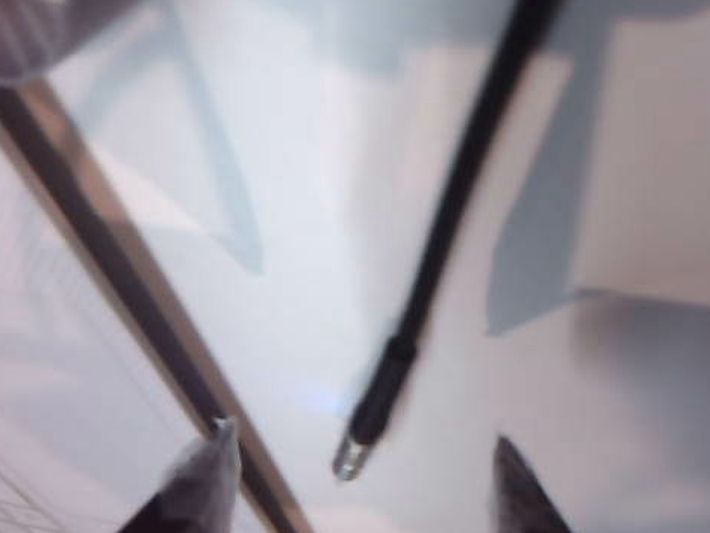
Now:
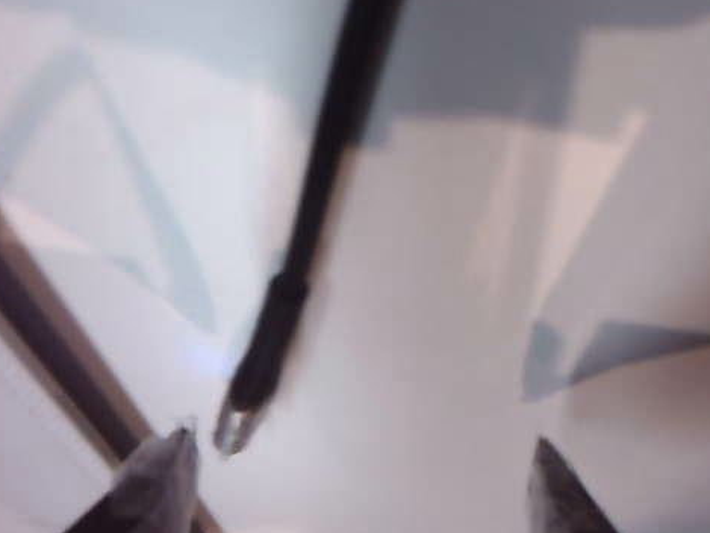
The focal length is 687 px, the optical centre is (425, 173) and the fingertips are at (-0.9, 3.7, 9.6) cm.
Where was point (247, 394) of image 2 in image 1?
[363, 432]
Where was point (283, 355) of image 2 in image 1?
[394, 402]
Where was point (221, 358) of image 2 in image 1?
[339, 398]
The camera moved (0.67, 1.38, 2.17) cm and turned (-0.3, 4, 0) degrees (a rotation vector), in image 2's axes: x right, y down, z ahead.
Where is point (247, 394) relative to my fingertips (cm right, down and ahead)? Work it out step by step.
Match in image 1: (363, 432)
Lens distortion: small
Without the rotation = (363, 432) rotated by (0.3, -4, 0) degrees = (314, 430)
Parallax in x = 314 - 247 = 67 px
Pixels from centre = 314 - 425 = -111 px
Depth = (focal length * move right - pixels from centre * move ahead) / parallax = (687 * 0.67 - (-111) * 2.17) / 67 = (460.29 - (-240.87)) / 67 = 701.16 / 67 = 10.5 cm
Right of the camera = (x - centre x) * depth / focal length = (247 - 425) * 10.5 / 687 = -2.7 cm
Down from the camera = (y - centre y) * depth / focal length = (394 - 173) * 10.5 / 687 = 3.4 cm
From the fingertips = (right, down, depth) - fingertips = (-2.7, 3.4, 10.5) - (-0.9, 3.7, 9.6) = (-1.8, -0.3, 0.9) cm
Is that point where the fingertips would close? maybe
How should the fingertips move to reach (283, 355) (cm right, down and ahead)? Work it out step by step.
Match in image 1: (394, 402)
Lens distortion: small
Without the rotation = (394, 402) rotated by (0.3, -4, 0) degrees = (346, 399)
Parallax in x = 346 - 283 = 63 px
Pixels from centre = 346 - 425 = -79 px
Depth = (focal length * move right - pixels from centre * move ahead) / parallax = (687 * 0.67 - (-79) * 2.17) / 63 = (460.29 - (-171.43)) / 63 = 631.72 / 63 = 10.0 cm
Right of the camera = (x - centre x) * depth / focal length = (283 - 425) * 10.0 / 687 = -2.1 cm
Down from the camera = (y - centre y) * depth / focal length = (355 - 173) * 10.0 / 687 = 2.6 cm
From the fingertips = (right, down, depth) - fingertips = (-2.1, 2.6, 10.0) - (-0.9, 3.7, 9.6) = (-1.2, -1.1, 0.4) cm
Is that point where the fingertips would close? maybe
